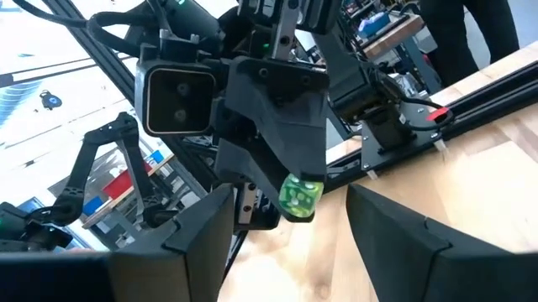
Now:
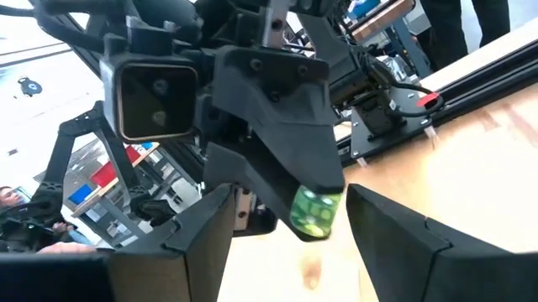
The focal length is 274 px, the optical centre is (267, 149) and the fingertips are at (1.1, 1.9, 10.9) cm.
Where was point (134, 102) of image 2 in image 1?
[159, 101]
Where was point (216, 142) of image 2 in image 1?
[226, 138]
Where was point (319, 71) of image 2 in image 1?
[320, 81]
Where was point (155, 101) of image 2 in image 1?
[178, 101]
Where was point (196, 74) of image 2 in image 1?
[214, 79]
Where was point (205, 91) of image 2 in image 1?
[221, 94]
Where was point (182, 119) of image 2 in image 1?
[200, 118]
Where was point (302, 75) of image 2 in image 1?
[304, 84]
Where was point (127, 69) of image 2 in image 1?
[156, 72]
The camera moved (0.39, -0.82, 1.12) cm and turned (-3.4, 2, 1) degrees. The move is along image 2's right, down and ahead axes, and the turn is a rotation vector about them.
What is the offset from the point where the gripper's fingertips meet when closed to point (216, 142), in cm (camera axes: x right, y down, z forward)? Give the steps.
Same point in image 1: (226, 138)
Lens distortion: too large to triangulate
Depth by eye ~ 14.5 cm
Right of the camera = (x - centre x) * depth / focal length = (216 - 267) * 14.5 / 274 = -2.7 cm
Down from the camera = (y - centre y) * depth / focal length = (142 - 149) * 14.5 / 274 = -0.4 cm
From the fingertips = (right, down, depth) - fingertips = (-2.7, -0.4, 14.5) - (1.1, 1.9, 10.9) = (-3.8, -2.3, 3.6) cm
Would the fingertips close on that exact spot? no
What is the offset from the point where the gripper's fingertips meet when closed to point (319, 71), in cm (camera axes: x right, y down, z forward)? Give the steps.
Same point in image 1: (320, 81)
Lens distortion: small
Corrected for the turn = (320, 81) rotated by (3.4, -2, -1) degrees = (310, 63)
Disparity in x = 310 - 319 = -9 px, too small to triangulate
Depth by eye ~ 12.8 cm
Right of the camera = (x - centre x) * depth / focal length = (319 - 267) * 12.8 / 274 = 2.4 cm
Down from the camera = (y - centre y) * depth / focal length = (71 - 149) * 12.8 / 274 = -3.6 cm
From the fingertips = (right, down, depth) - fingertips = (2.4, -3.6, 12.8) - (1.1, 1.9, 10.9) = (1.3, -5.5, 1.9) cm
Would the fingertips close on that exact spot? no
